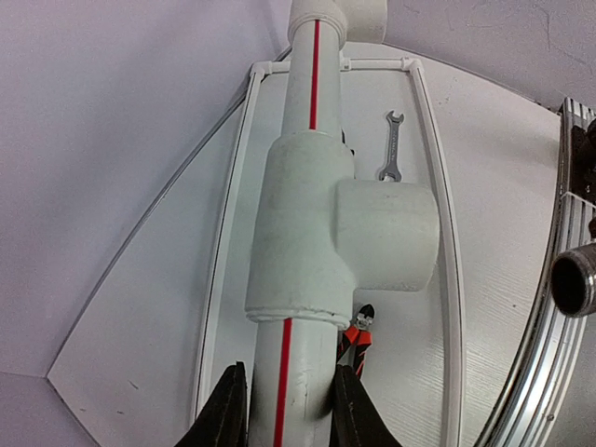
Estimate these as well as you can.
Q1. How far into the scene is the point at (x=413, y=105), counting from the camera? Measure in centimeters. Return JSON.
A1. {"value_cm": 61.7}

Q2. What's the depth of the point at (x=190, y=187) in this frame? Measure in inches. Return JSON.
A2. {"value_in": 24.2}

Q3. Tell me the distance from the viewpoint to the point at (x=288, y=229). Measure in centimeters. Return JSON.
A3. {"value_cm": 9.6}

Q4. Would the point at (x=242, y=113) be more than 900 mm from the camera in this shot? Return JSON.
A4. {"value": false}

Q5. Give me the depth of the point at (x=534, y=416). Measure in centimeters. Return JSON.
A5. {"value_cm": 31.5}

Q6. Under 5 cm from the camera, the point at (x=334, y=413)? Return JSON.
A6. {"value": false}

